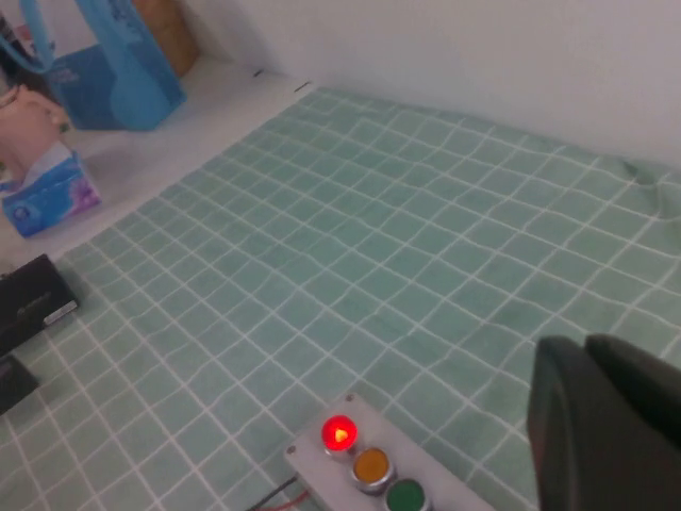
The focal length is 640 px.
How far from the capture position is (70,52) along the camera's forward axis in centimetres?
112.7

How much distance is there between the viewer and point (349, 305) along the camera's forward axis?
67.0 cm

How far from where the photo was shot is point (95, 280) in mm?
860

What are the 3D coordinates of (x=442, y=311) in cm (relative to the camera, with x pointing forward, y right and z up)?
(62.3, 10.7, -4.7)

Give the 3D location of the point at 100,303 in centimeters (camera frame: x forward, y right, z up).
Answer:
(81.3, -29.1, -5.2)

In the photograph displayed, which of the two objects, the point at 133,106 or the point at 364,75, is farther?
the point at 133,106

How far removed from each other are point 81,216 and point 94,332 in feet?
1.034

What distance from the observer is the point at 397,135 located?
2.971 ft

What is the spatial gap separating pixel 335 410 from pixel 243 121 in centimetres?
73.0

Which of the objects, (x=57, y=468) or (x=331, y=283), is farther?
(x=331, y=283)

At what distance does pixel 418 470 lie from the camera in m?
0.429

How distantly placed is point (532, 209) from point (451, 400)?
0.857 feet

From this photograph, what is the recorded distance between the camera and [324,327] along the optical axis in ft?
2.154

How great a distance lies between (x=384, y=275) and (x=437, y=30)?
33.8 cm

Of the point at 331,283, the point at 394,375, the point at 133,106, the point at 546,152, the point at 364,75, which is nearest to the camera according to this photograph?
the point at 394,375

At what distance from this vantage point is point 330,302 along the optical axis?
2.237ft

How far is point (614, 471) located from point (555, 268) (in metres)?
0.605

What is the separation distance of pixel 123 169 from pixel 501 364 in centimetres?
78.8

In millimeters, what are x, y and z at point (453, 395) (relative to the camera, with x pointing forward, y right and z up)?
(545, 103, -112)

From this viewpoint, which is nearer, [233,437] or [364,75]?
[233,437]

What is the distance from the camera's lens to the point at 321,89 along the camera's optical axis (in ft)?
3.637

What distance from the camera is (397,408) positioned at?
553 mm

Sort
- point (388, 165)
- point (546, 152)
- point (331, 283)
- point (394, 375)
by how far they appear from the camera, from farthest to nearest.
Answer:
point (388, 165) > point (546, 152) > point (331, 283) > point (394, 375)
